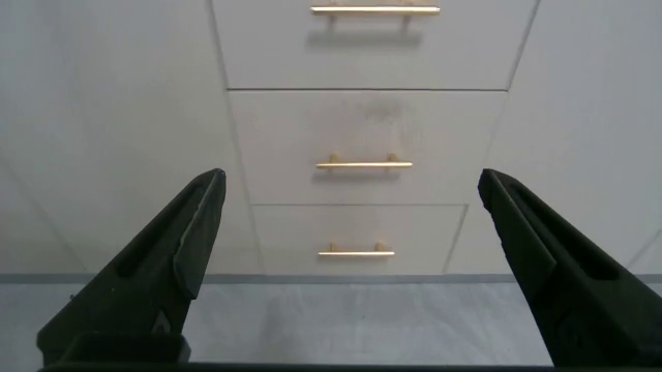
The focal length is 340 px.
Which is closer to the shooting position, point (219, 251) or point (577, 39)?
point (577, 39)

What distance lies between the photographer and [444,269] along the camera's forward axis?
2.524 ft

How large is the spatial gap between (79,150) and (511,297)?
0.872 meters

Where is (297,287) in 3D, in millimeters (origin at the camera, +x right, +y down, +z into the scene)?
(-73, 232, 768)

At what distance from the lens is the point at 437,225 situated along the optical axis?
66.4 cm

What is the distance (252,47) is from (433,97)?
257 millimetres

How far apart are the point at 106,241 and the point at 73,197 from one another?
0.120 metres

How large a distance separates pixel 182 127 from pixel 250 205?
183mm

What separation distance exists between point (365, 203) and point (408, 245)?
0.529 feet

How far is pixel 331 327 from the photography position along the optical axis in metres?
0.710

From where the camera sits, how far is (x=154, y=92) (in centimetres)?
45.6

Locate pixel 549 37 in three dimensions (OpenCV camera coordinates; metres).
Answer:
(0.283, -0.190, 0.431)

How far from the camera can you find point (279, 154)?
0.537m

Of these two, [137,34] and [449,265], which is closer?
[137,34]

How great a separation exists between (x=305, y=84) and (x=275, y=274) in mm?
475

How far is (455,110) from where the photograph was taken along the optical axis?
496 millimetres

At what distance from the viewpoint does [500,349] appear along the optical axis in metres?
0.670

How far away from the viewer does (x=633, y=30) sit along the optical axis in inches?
16.80

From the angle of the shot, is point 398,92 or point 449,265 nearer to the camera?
point 398,92

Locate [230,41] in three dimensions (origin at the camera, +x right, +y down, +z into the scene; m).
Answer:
(-0.123, -0.179, 0.418)

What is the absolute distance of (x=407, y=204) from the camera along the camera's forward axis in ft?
2.042
